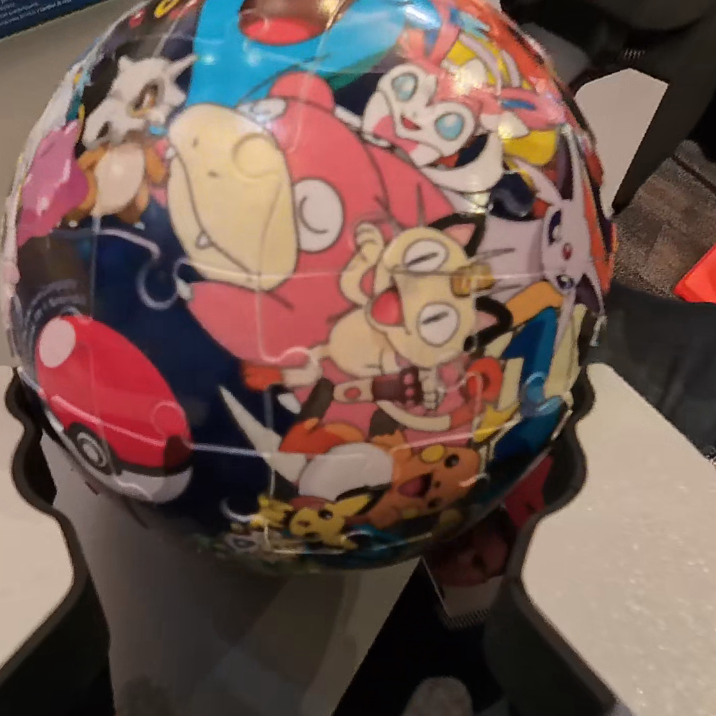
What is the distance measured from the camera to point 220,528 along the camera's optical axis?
0.090 metres

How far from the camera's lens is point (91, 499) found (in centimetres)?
15.9

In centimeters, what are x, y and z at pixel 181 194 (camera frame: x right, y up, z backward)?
(-2.5, 2.2, -7.5)

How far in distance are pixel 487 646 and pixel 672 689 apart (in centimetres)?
2.2

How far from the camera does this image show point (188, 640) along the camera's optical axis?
148 mm

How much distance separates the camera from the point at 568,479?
0.309 ft

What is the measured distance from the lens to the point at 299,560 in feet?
0.320

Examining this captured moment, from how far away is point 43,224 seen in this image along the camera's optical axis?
0.270ft

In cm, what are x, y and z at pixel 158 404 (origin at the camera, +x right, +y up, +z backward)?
(-3.0, -0.7, -7.9)

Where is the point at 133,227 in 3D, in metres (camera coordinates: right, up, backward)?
(-0.032, 0.018, -0.076)

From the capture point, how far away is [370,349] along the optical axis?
0.078 meters

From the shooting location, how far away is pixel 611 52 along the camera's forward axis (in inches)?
7.70

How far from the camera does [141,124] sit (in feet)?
0.256
